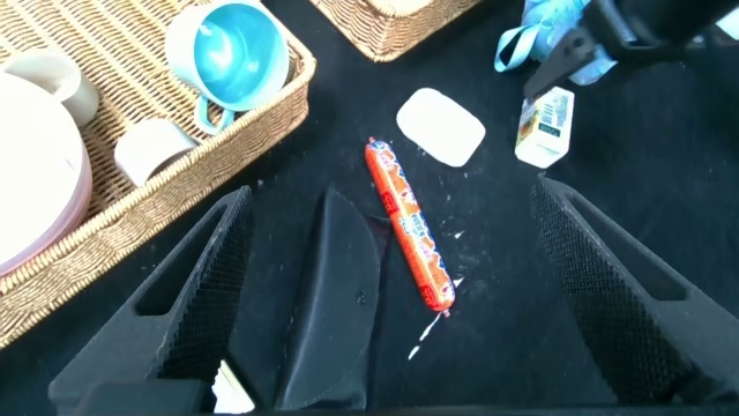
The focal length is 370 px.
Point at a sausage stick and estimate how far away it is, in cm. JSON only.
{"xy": [409, 225], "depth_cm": 32.5}
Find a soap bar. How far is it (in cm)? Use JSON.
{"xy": [441, 125], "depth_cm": 38.9}
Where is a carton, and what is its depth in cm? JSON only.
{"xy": [545, 128], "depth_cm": 37.4}
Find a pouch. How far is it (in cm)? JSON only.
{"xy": [341, 301], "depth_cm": 28.1}
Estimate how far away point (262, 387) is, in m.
0.281
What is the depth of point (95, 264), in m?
0.272
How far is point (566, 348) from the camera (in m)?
0.335
